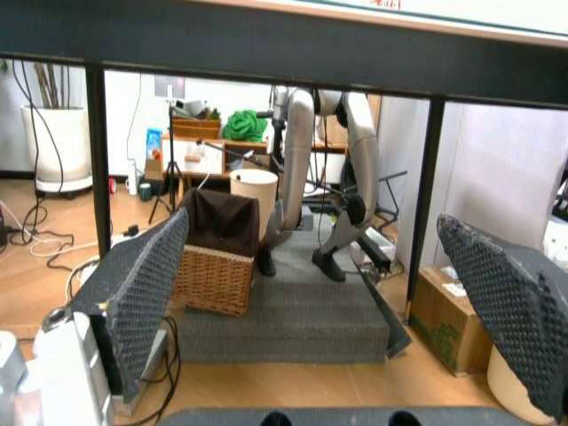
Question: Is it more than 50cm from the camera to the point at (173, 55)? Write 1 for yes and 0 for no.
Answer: 0

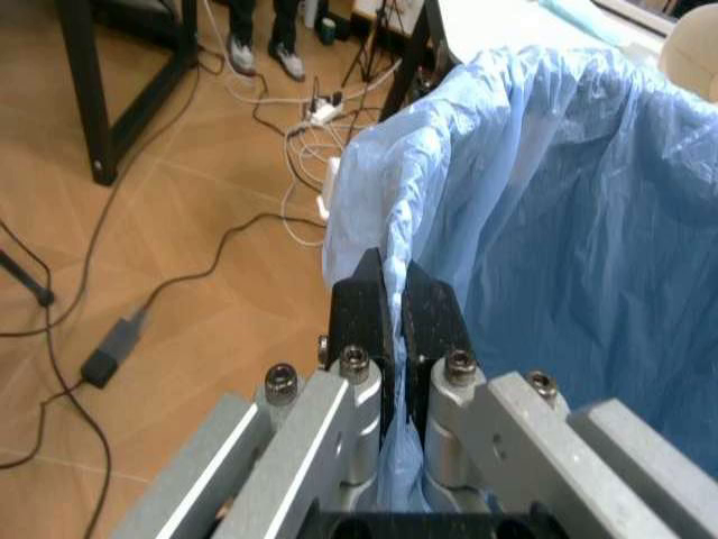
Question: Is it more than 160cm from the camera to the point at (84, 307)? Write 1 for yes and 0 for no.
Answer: 0

